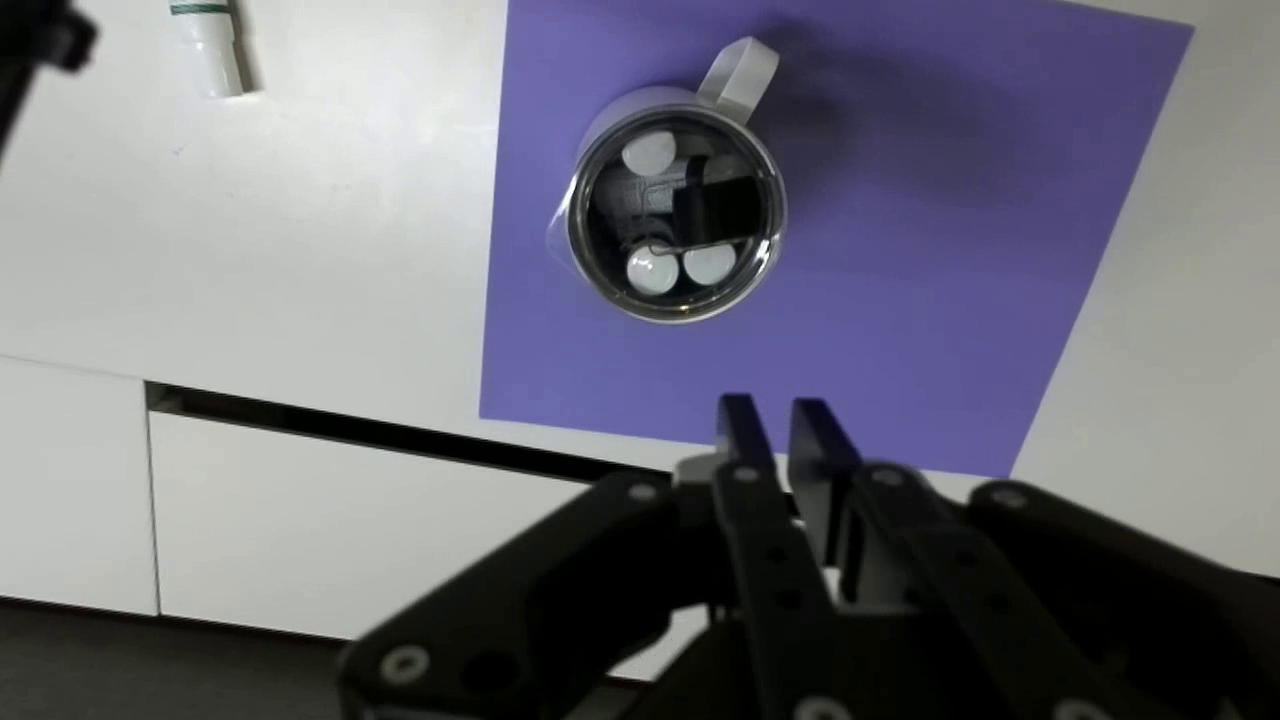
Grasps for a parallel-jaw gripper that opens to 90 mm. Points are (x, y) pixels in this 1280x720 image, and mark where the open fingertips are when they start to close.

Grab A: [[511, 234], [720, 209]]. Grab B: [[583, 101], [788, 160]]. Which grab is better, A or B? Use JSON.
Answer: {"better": "B", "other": "finger_hits_object"}

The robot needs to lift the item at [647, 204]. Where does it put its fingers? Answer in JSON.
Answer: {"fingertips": [[555, 229], [725, 87]]}

